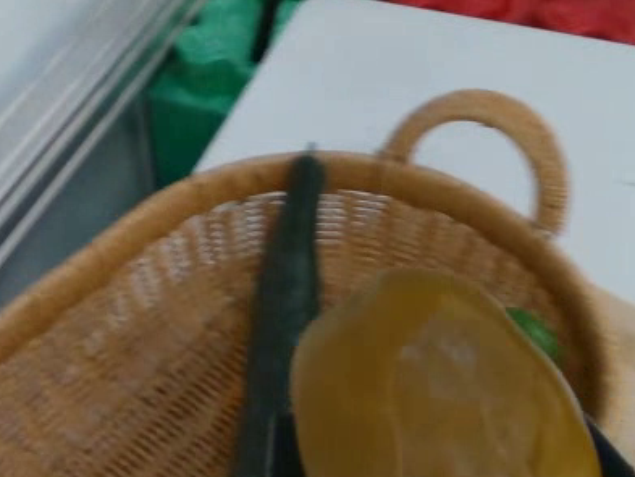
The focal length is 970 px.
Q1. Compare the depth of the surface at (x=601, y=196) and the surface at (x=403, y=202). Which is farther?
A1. surface at (x=601, y=196)

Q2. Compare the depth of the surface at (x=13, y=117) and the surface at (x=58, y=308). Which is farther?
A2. surface at (x=13, y=117)

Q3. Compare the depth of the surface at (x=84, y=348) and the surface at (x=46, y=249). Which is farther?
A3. surface at (x=46, y=249)

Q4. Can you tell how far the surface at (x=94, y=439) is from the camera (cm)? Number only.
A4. 49

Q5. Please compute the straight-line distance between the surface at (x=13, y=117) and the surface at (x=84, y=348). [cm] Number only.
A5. 32

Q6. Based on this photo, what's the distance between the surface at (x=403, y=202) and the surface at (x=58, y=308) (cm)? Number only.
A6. 20

